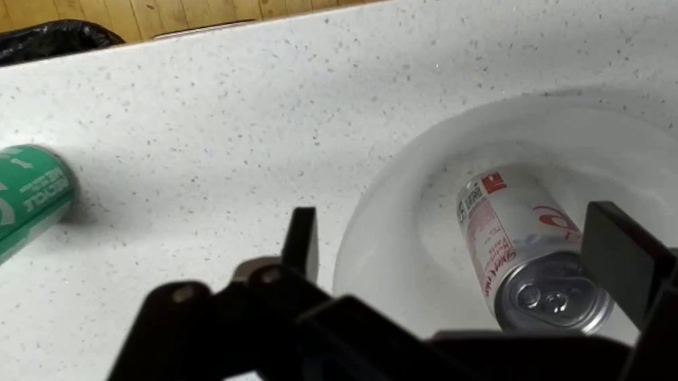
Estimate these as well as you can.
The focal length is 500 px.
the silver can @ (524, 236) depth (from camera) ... 9.5 inches.
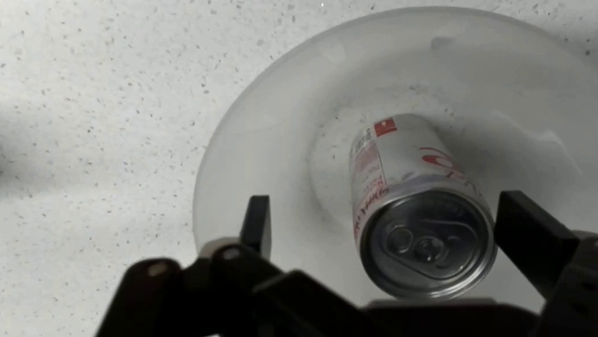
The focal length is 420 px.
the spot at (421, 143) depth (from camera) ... 8.2 inches.
